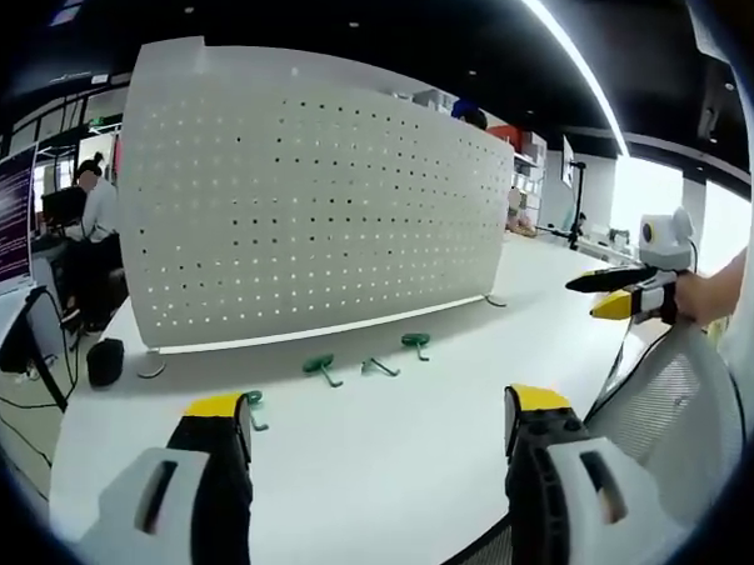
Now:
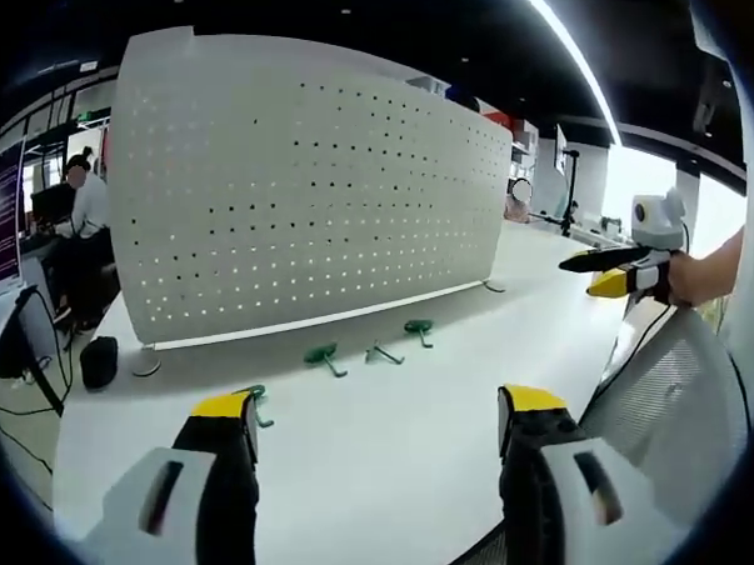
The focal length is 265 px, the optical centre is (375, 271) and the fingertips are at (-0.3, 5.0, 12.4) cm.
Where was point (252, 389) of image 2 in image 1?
[250, 393]
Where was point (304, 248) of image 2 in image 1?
[305, 261]
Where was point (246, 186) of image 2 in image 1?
[249, 201]
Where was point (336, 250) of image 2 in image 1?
[336, 264]
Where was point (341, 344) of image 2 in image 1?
[339, 355]
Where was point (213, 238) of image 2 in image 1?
[217, 249]
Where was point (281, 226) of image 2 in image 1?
[283, 241]
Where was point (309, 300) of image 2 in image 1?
[309, 312]
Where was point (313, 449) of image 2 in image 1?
[305, 454]
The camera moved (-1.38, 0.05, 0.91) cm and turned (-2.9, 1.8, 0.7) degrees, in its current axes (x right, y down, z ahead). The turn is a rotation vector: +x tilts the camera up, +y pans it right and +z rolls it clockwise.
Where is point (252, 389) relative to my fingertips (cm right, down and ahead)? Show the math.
Same point in image 1: (250, 393)
Lens distortion: too large to triangulate
Depth by eye ≈ 22.9 cm
Right of the camera ≈ -12.4 cm
Down from the camera ≈ 11.9 cm
Offset = (right, down, depth) − fingertips = (-12.4, 11.9, 22.9) − (-0.3, 5.0, 12.4) = (-12.1, 6.9, 10.5) cm
If I closed now, would that point be between the fingertips? no
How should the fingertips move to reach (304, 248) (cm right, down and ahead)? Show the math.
Same point in image 1: (305, 261)
Lens distortion: small
Corrected for the turn = (305, 261) rotated by (2.9, -1.8, -0.7) degrees = (296, 248)
Disparity in x = 296 − 304 = -8 px, too small to triangulate
Depth by eye ≈ 34.1 cm
Right of the camera ≈ -9.3 cm
Down from the camera ≈ -3.1 cm
Offset = (right, down, depth) − fingertips = (-9.3, -3.1, 34.1) − (-0.3, 5.0, 12.4) = (-9.0, -8.1, 21.7) cm
If I closed now, would that point be between the fingertips? no
